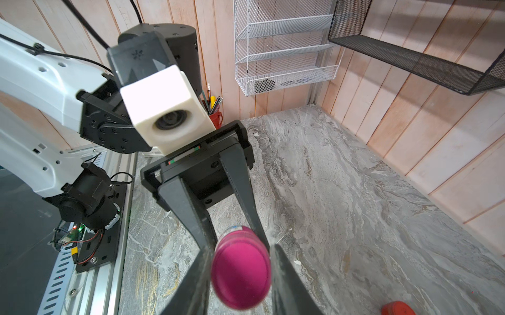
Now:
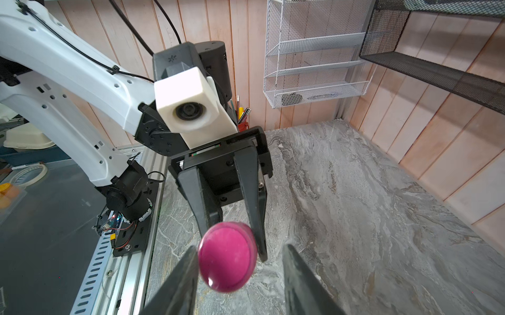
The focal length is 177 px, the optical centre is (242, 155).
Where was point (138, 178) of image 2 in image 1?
[98, 183]
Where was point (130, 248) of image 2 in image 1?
[97, 261]
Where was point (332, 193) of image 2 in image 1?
[308, 178]
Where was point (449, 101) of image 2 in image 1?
[409, 81]
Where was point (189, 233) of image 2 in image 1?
[164, 235]
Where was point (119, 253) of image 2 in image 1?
[83, 268]
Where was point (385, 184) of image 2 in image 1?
[356, 165]
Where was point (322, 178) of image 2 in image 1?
[298, 164]
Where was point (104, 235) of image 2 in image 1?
[64, 250]
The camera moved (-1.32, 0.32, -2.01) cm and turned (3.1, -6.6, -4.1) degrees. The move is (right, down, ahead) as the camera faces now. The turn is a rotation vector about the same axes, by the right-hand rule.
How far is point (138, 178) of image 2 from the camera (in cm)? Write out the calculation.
Match in image 1: (98, 183)
Lens distortion: small
Corrected for the turn = (98, 183) rotated by (-3.1, 6.6, 4.1) degrees = (126, 181)
Shift in x = 126 − 138 = -12 px
Pixels from centre = 126 − 242 = -116 px
Depth = (focal length × move right − pixels from centre × move ahead) / shift = (177 × (-1.32) − (-116) × (-2.01)) / (-12) = (-233.64 − 233.16) / (-12) = -466.8 / (-12) = 38.9 cm
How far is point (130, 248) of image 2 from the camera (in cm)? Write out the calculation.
Match in image 1: (97, 261)
Lens distortion: small, but non-square pixels can throw off triangulation
Estimated depth ≈ 39.7 cm
